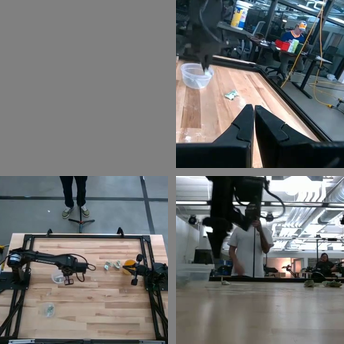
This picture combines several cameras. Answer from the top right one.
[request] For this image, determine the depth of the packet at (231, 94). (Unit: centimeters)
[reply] approximately 48.4cm
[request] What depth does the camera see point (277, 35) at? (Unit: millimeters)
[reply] approximately 3397mm
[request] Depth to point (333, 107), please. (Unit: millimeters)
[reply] approximately 2945mm
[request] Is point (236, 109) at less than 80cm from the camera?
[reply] yes
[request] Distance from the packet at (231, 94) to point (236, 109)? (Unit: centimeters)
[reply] approximately 7.8cm
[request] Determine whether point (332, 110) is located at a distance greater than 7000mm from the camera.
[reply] no
